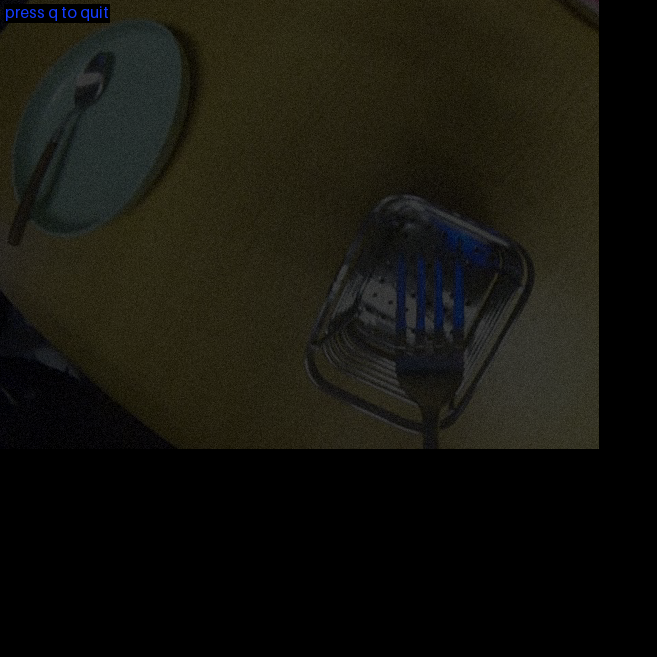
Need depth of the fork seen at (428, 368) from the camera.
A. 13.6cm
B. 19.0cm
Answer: A
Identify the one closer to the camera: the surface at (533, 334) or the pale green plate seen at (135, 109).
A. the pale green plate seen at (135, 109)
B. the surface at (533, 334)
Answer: B
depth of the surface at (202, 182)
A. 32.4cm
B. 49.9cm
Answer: A
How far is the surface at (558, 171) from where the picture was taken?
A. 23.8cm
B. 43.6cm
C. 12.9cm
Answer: A
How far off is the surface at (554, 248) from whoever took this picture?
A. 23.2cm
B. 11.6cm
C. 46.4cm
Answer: A
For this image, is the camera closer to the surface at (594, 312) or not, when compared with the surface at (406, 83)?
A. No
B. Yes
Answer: B
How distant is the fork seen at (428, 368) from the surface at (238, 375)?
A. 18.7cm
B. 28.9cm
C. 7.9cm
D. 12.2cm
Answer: A
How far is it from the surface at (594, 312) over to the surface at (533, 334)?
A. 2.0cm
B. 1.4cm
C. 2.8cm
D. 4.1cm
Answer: D
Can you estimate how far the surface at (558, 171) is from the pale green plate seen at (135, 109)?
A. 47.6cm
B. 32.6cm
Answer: B
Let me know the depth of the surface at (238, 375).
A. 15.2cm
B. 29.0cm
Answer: B
